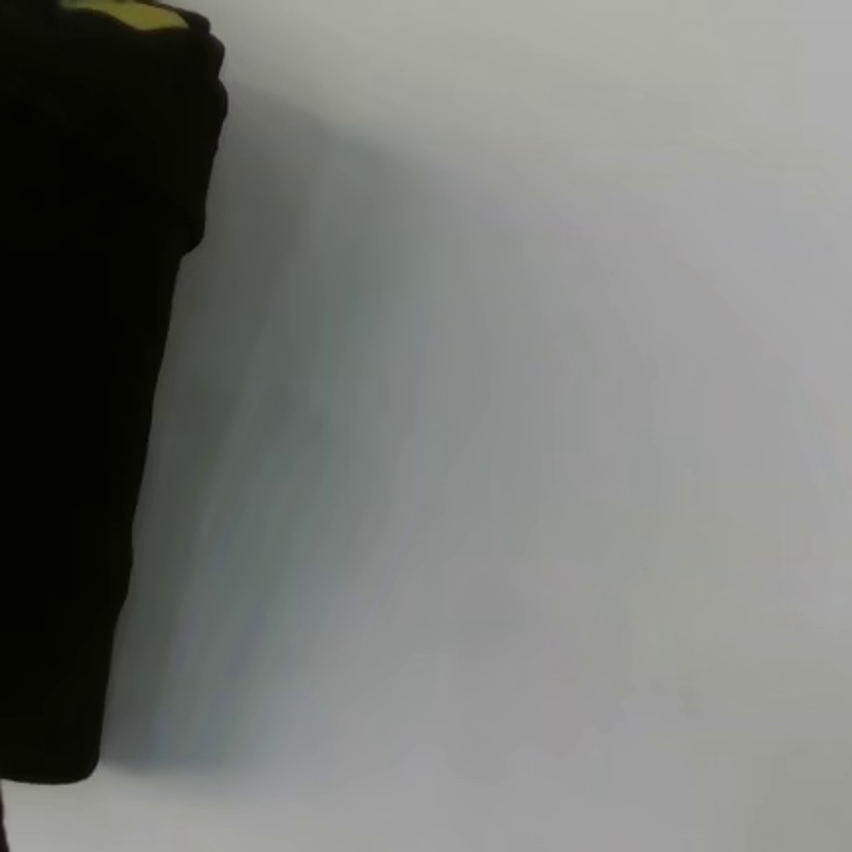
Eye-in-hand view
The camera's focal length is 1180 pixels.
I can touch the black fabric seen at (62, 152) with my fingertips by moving sixty-nine millimetres left, forty-six millimetres up and one hundred twenty-five millimetres forward.
